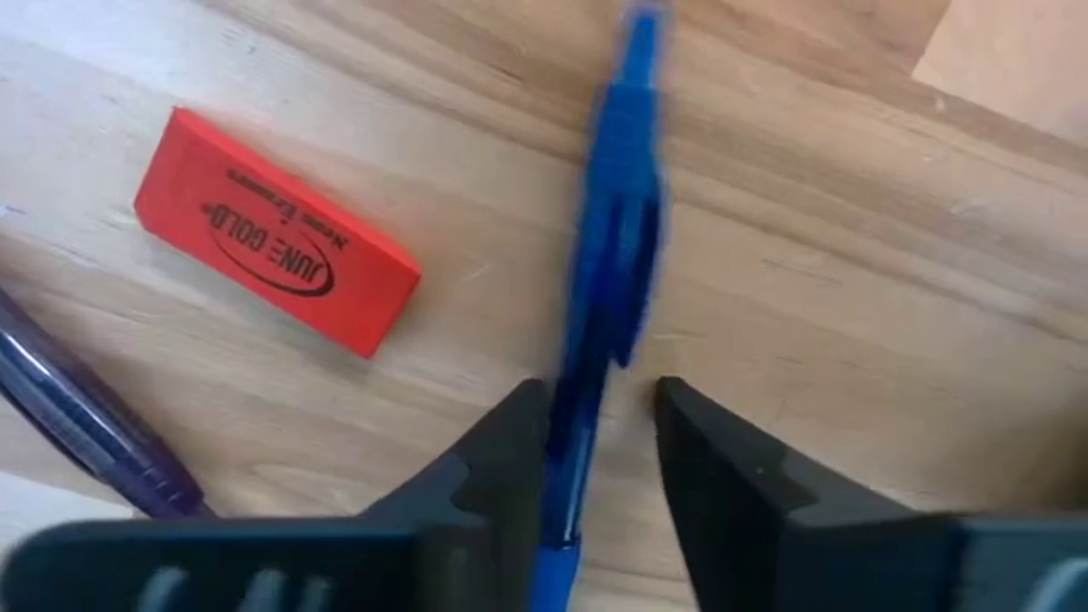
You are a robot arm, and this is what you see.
distance from the blue pen at (x=624, y=203) to the red eraser at (x=221, y=203), in m? Just the number.
Answer:
0.066
Please estimate the real-world length of the red eraser, taking its longest visible dimension. I need it in m. Just the number.
Answer:
0.046
How far away does the blue pen at (x=624, y=203) sit from the point where this was shot, in m? Just the number.
Answer:
0.091
